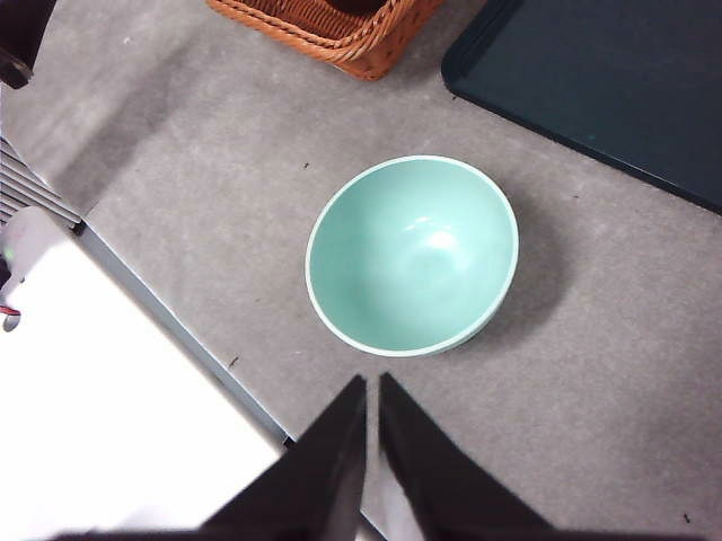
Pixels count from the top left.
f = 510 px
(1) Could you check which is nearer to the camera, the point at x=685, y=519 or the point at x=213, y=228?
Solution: The point at x=685, y=519
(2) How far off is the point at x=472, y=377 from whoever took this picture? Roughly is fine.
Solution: 30 cm
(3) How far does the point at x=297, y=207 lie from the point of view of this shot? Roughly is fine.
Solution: 38 cm
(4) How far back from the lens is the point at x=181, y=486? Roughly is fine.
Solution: 33 cm
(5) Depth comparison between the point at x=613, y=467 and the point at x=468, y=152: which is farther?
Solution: The point at x=468, y=152
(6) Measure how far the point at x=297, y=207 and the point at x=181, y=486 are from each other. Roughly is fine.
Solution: 20 cm
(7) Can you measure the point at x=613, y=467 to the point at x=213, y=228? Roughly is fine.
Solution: 31 cm
